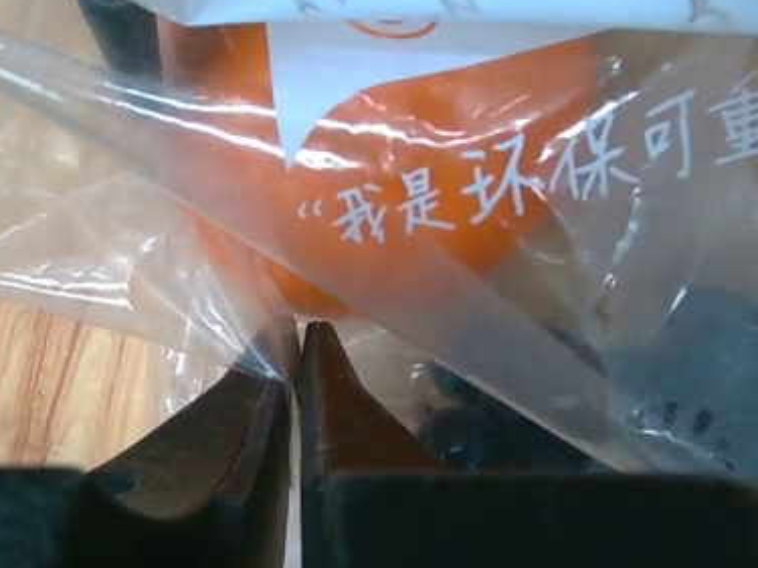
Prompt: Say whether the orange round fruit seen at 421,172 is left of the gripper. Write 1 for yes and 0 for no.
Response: 0

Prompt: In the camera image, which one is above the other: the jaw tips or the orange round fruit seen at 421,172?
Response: the orange round fruit seen at 421,172

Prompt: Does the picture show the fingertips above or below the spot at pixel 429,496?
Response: above

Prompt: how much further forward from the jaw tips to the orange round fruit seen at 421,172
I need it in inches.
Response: roughly 1.0 in

